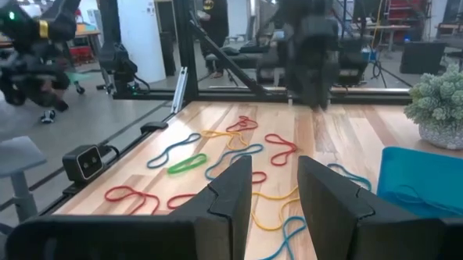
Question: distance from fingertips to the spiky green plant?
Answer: 17.6 inches.

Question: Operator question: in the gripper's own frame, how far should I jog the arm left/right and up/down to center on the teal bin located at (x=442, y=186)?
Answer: 10.0 inches right, 5.9 inches down.

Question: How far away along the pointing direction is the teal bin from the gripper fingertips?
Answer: 7.8 inches.

